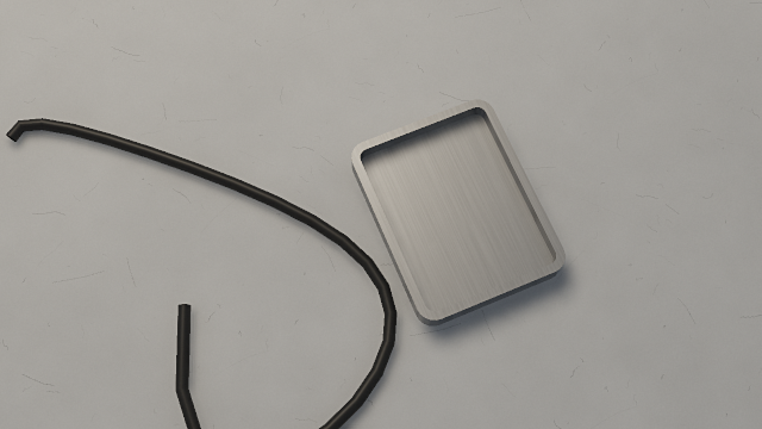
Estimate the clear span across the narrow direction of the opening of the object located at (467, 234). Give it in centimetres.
7 cm.
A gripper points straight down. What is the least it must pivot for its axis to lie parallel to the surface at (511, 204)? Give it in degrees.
90°.
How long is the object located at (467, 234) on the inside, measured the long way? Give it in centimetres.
10 cm.
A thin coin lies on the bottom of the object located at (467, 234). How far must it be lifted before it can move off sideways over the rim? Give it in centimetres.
1 cm.
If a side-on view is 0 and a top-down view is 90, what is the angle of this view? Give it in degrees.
71°.
